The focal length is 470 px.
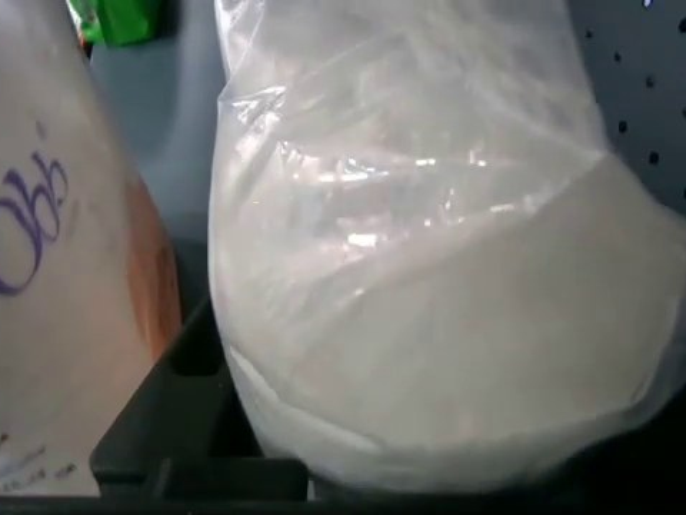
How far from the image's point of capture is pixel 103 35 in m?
0.412

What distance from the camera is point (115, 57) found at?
40.4 cm

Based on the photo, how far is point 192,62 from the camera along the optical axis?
1.306 feet

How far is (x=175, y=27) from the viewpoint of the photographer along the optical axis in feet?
1.425
